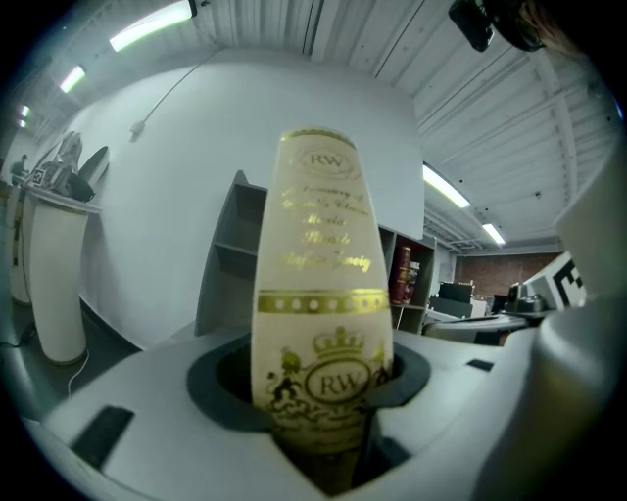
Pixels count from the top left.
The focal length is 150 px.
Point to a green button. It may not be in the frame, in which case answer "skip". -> skip
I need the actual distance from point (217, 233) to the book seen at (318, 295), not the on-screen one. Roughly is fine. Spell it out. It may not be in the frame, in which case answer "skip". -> Forty-eight centimetres.
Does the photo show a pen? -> No.
